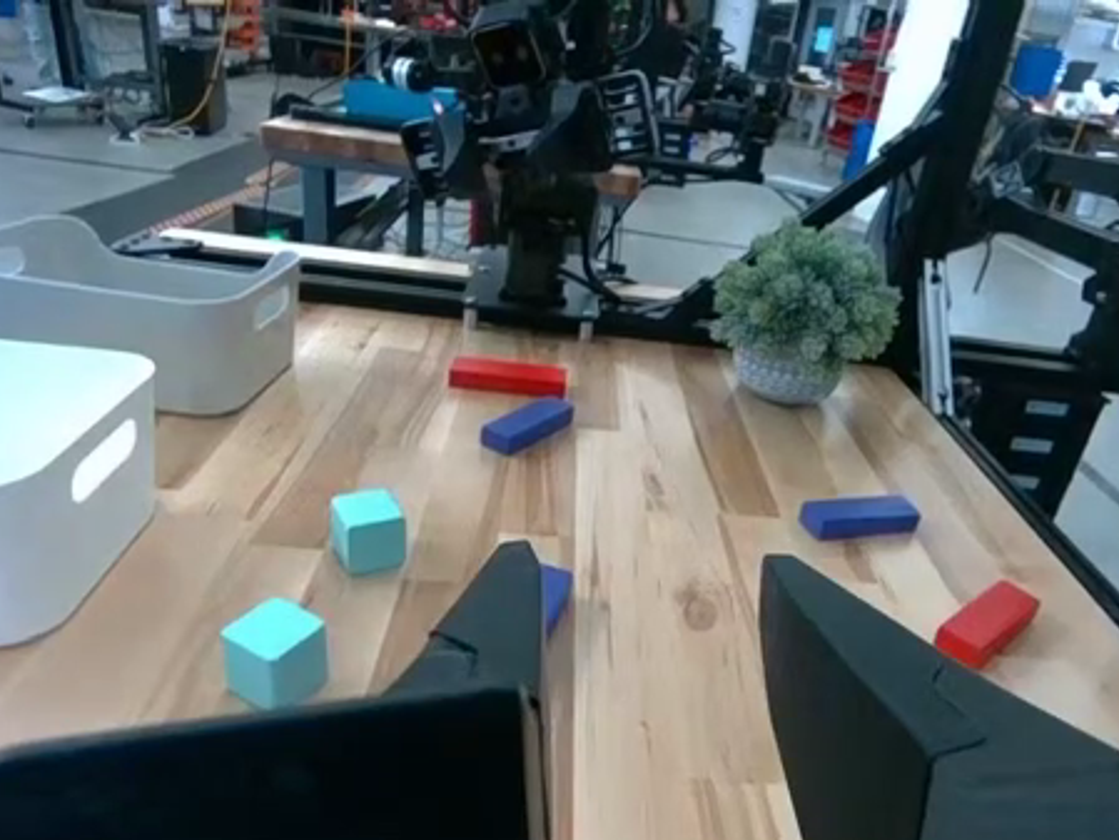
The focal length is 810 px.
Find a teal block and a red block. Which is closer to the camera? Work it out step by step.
Teal block: at (275, 639), depth: about 32.1 cm
Red block: at (497, 375), depth: about 62.6 cm
Compare the depths: 32.1 < 62.6
Closer to the camera: teal block
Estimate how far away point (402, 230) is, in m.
2.446
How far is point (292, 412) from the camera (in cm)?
55.6
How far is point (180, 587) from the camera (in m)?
0.385
